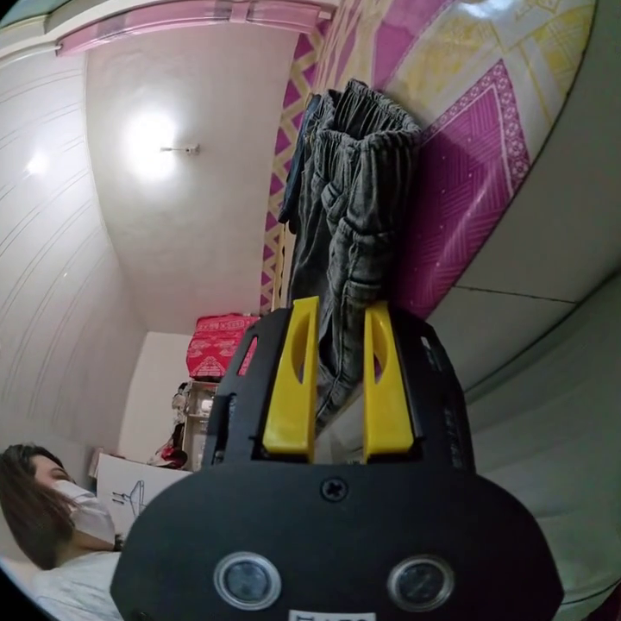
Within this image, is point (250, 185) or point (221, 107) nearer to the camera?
point (221, 107)

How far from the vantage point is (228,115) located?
159.1 cm

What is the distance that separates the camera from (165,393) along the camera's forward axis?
10.546 ft

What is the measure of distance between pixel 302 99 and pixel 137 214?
6.713 ft

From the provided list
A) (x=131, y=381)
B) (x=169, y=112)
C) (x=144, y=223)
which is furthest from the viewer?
(x=131, y=381)

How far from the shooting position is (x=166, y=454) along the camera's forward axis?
242.4 centimetres

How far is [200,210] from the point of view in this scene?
7.534 ft

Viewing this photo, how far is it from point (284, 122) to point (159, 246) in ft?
6.449

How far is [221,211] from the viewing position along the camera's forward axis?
233.1 cm

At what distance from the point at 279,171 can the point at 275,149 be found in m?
0.208

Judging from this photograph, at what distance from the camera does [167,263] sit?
9.092 ft

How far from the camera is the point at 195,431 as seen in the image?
2.954 metres

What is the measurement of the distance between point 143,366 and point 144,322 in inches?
28.80

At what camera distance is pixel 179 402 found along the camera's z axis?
3026mm

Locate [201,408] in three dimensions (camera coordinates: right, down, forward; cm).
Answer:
(-155.4, 136.3, 313.0)

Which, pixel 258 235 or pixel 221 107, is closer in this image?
pixel 221 107

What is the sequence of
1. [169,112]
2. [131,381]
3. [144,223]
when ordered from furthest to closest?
1. [131,381]
2. [144,223]
3. [169,112]

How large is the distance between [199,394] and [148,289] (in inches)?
64.52

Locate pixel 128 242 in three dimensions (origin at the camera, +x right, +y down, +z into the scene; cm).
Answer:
(-221.7, -77.6, 244.9)

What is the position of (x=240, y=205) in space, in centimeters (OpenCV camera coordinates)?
(-73.2, -104.4, 229.7)

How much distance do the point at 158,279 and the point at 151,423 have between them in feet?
6.652

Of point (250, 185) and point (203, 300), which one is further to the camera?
point (203, 300)

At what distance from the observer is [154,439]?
2.798 m
